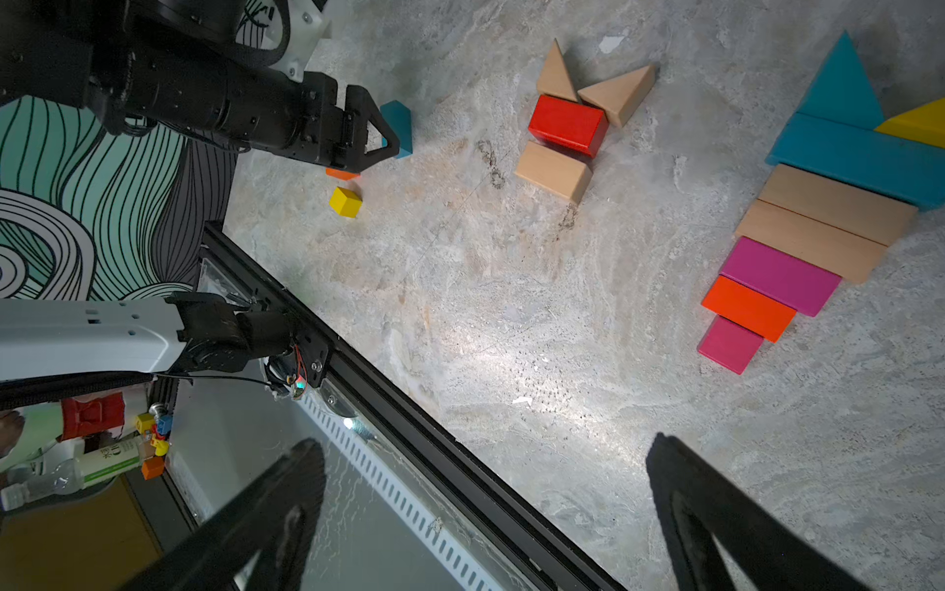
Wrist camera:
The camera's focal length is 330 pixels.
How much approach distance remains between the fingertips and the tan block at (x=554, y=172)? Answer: Roughly 238 mm ahead of the tips.
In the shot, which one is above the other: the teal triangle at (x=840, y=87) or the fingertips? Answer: In the shot, the teal triangle at (x=840, y=87) is above the fingertips.
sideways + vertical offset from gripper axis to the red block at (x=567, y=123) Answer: The sideways and vertical offset from the gripper's axis to the red block at (x=567, y=123) is 72 mm right and 81 mm up.
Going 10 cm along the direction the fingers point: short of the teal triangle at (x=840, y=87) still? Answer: Yes
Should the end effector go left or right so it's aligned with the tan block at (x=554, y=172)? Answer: Going by the photo, right.
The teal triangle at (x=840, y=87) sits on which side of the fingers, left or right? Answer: Right for the teal triangle at (x=840, y=87).
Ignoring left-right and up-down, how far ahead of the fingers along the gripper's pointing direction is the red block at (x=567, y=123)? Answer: Estimated 253 mm.
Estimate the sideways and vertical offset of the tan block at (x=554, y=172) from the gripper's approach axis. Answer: It's 61 mm right and 46 mm up in the gripper's frame.
